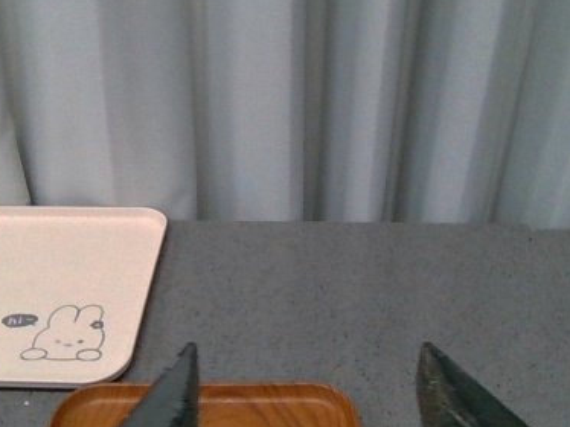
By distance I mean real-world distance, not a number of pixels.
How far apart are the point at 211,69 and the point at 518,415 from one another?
1.364 feet

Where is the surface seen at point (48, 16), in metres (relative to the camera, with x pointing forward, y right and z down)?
(0.564, -0.225, -0.188)

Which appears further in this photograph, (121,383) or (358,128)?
(358,128)

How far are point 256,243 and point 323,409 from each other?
247mm

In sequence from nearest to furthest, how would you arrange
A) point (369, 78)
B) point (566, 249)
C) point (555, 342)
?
point (555, 342) → point (369, 78) → point (566, 249)

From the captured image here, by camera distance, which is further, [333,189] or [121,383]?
[333,189]

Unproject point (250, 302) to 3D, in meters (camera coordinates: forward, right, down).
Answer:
(0.565, -0.033, 0.083)

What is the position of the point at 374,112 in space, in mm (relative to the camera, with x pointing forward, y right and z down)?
(637, 91, -105)

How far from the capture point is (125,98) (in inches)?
23.87

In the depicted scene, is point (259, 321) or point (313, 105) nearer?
point (259, 321)

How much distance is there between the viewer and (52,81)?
59.9 centimetres

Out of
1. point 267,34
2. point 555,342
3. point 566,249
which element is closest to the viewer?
point 555,342

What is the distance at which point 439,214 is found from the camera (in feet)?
2.320

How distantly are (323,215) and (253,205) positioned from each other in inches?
3.46

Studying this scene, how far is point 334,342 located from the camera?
52.0 cm

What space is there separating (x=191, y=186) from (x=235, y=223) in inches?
2.62

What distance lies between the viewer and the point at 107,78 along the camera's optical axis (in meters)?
0.590

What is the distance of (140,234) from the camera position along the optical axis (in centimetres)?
65.7

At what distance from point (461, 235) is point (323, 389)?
304mm

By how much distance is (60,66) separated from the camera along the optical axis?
589 millimetres

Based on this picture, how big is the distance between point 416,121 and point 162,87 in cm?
27.6

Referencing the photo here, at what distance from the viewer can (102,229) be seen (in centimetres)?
66.3

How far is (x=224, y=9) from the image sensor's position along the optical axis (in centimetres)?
57.8
